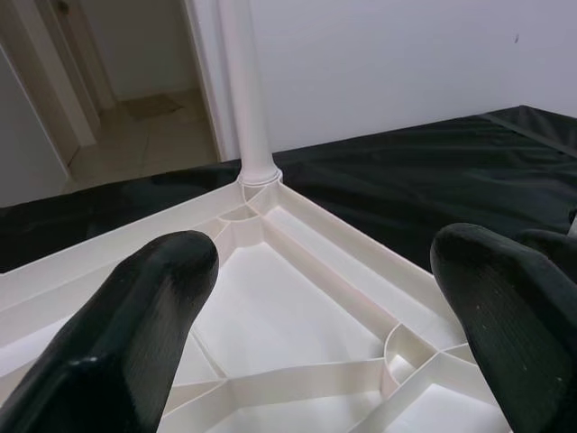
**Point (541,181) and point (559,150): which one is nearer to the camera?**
point (541,181)

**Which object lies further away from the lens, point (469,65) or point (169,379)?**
point (469,65)

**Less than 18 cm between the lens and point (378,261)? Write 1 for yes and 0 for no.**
0

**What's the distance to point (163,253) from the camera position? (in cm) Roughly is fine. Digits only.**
8

